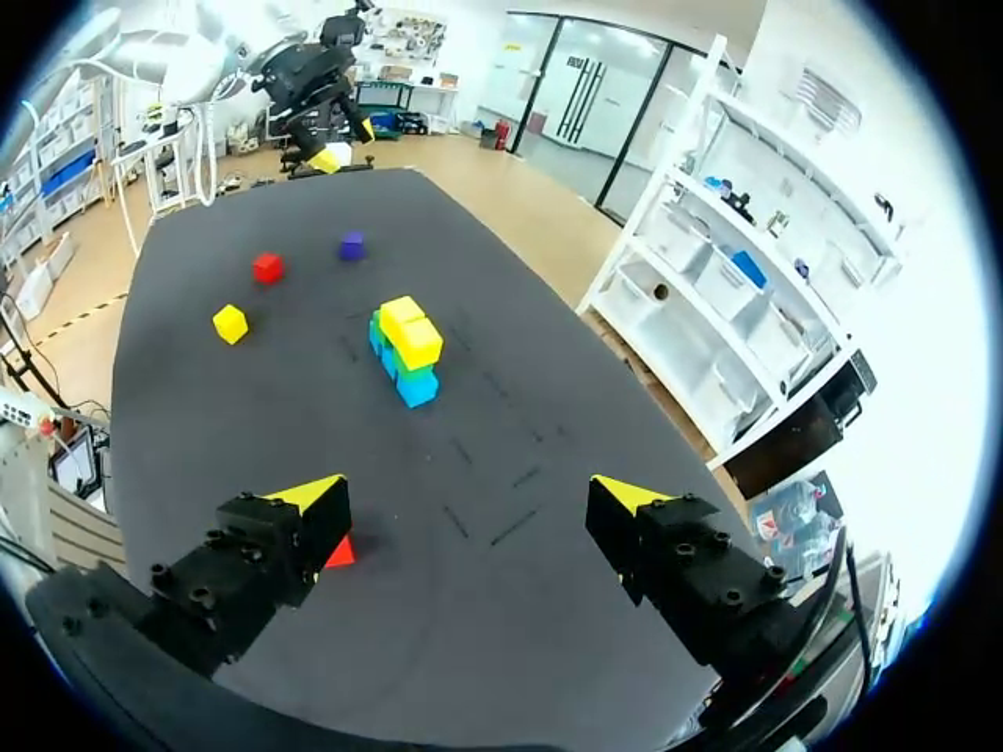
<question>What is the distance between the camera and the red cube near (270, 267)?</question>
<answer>14.6 in</answer>
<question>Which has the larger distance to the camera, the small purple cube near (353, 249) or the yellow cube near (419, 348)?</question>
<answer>the small purple cube</answer>
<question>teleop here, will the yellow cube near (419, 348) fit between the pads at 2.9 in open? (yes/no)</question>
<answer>yes</answer>
